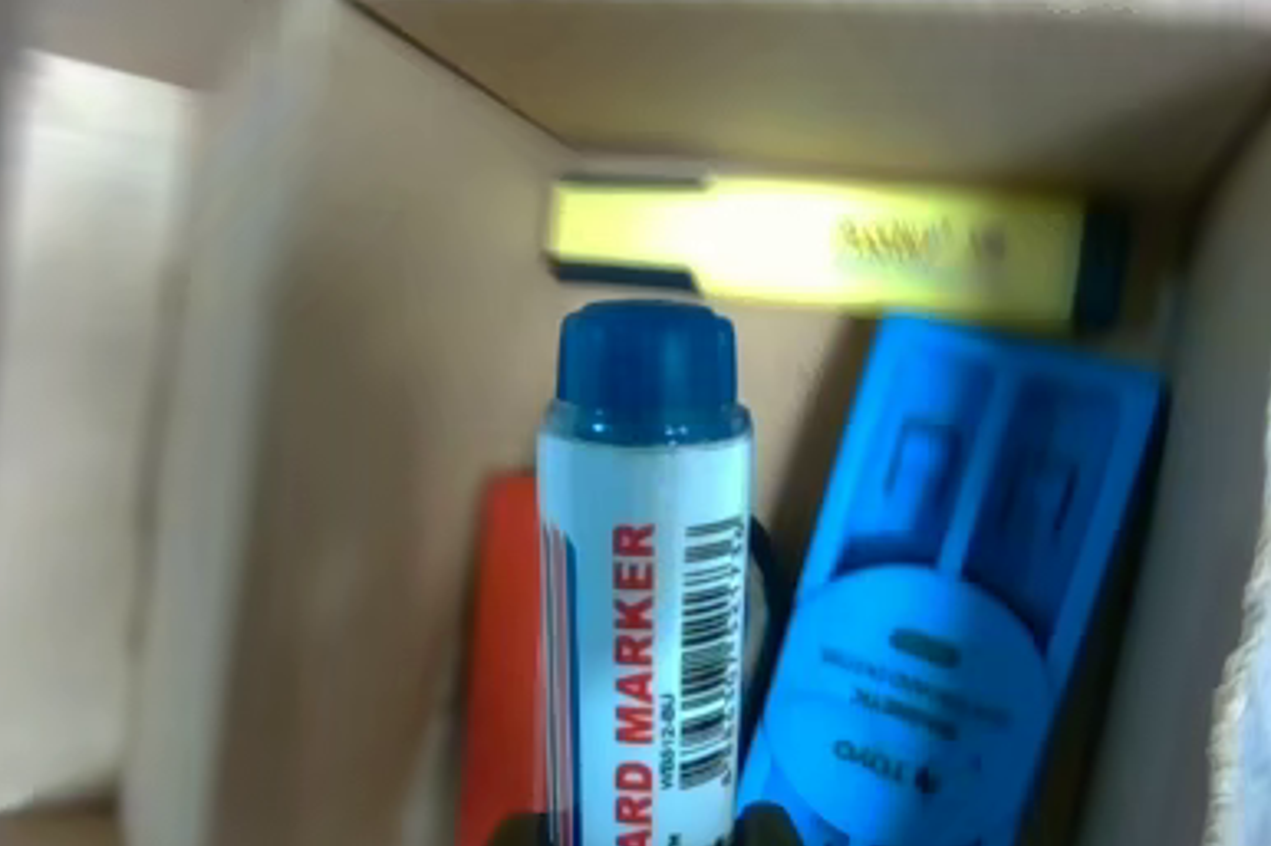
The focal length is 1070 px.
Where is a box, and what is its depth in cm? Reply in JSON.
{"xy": [403, 77], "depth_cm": 17.5}
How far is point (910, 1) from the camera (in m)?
0.126
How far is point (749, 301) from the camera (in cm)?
23.0
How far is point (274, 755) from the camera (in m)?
0.187
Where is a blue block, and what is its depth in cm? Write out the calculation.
Position in the image: (996, 442)
Opposite edges: (790, 629), (1052, 716)
Apparent size = sqrt((1052 - 790)^2 + (716 - 629)^2) = 276 px
Actual size ≈ 4.8 cm
Depth = focal length * actual size / apparent size = 1070 * 4.8 / 276 = 18.6 cm
